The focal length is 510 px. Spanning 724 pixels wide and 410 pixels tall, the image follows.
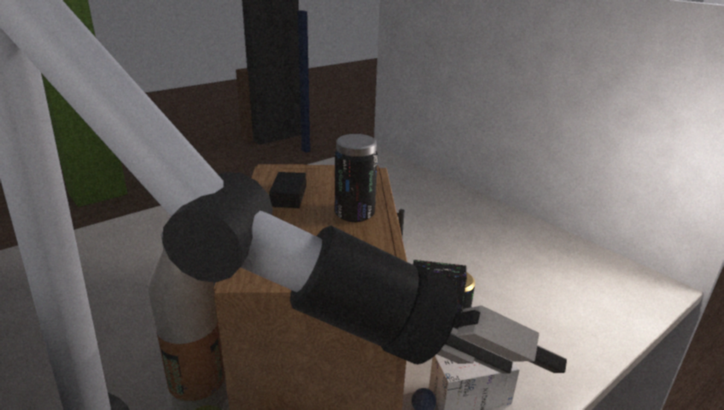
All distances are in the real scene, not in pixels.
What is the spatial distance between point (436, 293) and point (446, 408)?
1.657 ft

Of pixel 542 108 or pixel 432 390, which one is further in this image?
pixel 542 108

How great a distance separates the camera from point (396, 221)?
781 millimetres

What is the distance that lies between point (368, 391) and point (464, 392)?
0.607 feet

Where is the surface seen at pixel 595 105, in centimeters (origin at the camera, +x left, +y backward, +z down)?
(-54.7, -120.5, -23.3)

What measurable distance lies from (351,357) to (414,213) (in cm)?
78.2

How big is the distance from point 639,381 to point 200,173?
135.2 cm

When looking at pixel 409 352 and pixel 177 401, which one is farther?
pixel 177 401

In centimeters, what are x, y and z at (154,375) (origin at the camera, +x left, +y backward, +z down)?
(35.5, -87.9, 29.1)

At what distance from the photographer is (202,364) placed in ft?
2.49

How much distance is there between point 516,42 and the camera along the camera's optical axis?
1319 mm

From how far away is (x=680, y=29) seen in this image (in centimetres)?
102.9

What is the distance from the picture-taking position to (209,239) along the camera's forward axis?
1.104ft

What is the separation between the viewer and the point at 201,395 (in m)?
0.78

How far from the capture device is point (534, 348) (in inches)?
14.91

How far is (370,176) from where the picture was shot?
0.74 meters

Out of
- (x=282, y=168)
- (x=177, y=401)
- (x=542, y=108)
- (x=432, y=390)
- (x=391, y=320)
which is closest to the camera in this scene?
(x=391, y=320)
